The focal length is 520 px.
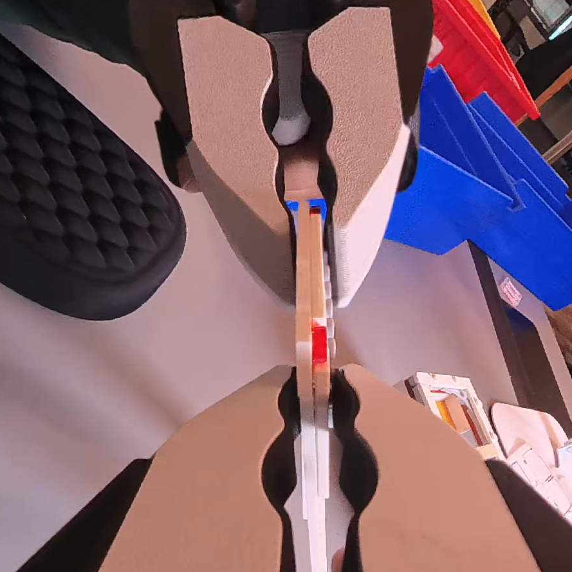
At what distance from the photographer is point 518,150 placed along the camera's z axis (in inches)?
34.23

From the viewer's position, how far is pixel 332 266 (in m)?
0.151

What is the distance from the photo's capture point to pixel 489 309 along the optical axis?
644 millimetres

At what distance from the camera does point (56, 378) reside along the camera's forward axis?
0.231 meters

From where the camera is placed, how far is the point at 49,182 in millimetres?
276

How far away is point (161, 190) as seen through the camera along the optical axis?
32.9cm

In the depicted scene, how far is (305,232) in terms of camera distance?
0.465 feet

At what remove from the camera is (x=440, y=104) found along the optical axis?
2.186 ft

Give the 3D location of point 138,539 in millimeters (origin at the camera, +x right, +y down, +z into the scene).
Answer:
(-22, 39, 74)

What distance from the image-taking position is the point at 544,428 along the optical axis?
1.735 feet
